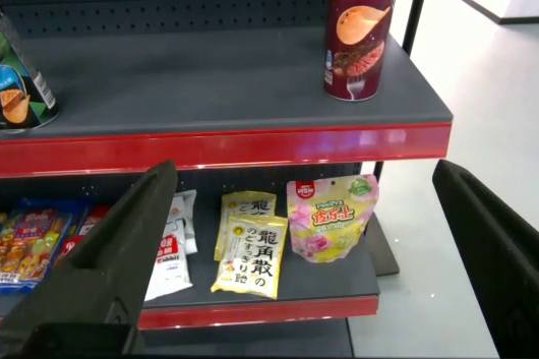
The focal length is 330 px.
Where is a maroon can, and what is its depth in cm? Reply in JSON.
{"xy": [357, 46], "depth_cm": 34.4}
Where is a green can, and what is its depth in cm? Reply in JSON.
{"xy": [4, 66], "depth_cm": 31.3}
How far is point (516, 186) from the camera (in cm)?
170.1
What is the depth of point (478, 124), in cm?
201.8
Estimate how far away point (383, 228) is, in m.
1.501
